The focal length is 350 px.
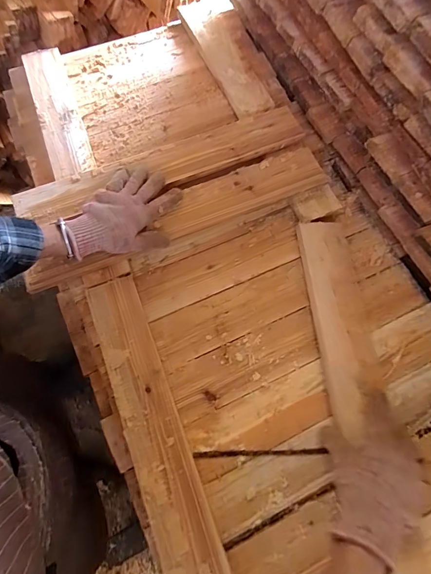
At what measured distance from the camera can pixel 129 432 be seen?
45.9 centimetres

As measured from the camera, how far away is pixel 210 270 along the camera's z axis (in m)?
0.547

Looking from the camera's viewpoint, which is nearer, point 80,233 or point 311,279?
point 80,233

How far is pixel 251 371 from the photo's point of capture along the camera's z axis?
1.682 feet

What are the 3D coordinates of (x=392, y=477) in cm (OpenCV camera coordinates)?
(18.5, 19.7, 40.6)

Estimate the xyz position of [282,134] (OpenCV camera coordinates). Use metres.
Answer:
(0.115, -0.265, 0.579)

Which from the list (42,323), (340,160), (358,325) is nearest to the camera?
(358,325)

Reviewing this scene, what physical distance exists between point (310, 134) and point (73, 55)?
49.7cm

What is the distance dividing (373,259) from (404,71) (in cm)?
27.4

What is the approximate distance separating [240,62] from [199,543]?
30.45 inches

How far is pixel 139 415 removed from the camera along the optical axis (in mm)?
463

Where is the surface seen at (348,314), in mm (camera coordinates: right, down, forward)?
(194, 37, 532)

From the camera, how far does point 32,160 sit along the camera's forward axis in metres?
0.559

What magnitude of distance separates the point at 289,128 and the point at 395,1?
0.736ft

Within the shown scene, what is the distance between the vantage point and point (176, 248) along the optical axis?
55.1 centimetres

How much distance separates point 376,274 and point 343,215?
11.2 centimetres

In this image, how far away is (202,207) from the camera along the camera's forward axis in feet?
1.739

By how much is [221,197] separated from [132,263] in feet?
0.578

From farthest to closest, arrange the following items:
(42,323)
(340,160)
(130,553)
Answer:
1. (42,323)
2. (130,553)
3. (340,160)

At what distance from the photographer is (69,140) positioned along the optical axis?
0.563 m

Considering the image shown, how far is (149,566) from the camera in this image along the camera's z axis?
1095 millimetres

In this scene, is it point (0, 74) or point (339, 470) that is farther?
point (0, 74)

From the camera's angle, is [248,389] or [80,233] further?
[248,389]
